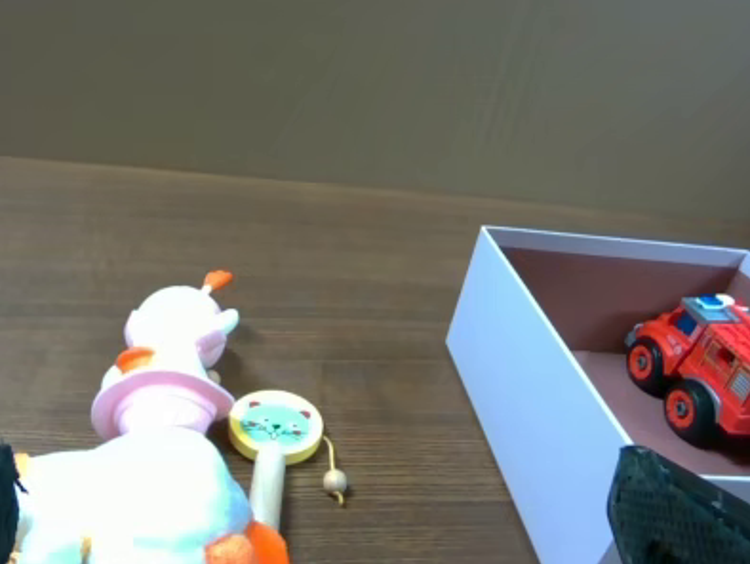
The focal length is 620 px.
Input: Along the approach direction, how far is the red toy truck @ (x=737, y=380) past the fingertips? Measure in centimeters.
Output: 20.5cm
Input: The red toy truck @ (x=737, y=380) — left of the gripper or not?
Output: no
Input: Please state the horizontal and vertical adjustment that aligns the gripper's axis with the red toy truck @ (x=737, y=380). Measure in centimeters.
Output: right 23.3cm, then down 13.8cm
